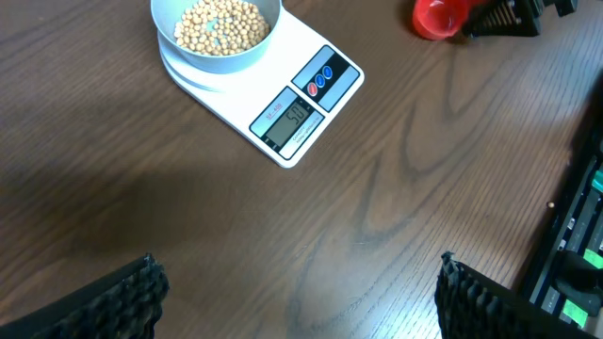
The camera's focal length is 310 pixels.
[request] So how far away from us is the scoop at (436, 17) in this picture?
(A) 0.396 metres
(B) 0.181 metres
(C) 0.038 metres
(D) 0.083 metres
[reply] (A) 0.396 metres
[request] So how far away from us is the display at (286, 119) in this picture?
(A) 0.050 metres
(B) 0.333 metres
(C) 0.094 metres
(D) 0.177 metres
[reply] (B) 0.333 metres
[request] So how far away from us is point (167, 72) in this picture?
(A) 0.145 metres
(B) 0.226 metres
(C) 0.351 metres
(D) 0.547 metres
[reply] (C) 0.351 metres
